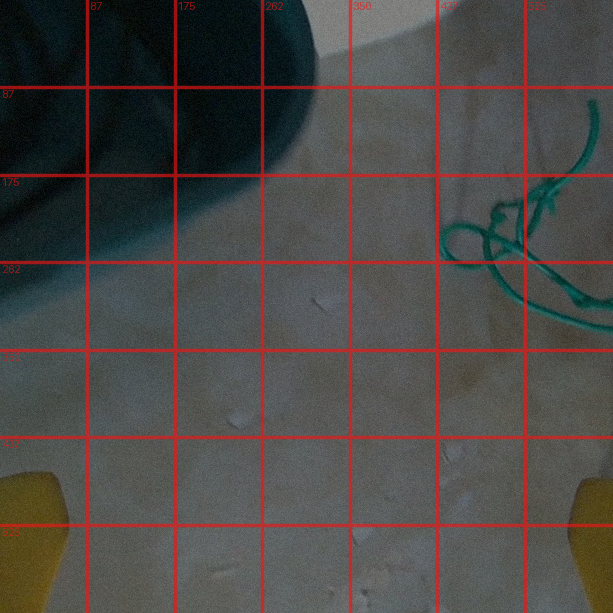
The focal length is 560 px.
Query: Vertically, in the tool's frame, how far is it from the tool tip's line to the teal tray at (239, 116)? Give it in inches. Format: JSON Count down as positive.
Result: {"down_in": -2}
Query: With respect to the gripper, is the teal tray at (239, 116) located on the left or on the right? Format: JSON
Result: {"estimate": "left"}
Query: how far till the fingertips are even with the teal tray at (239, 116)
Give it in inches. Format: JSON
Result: {"estimate_in": 4}
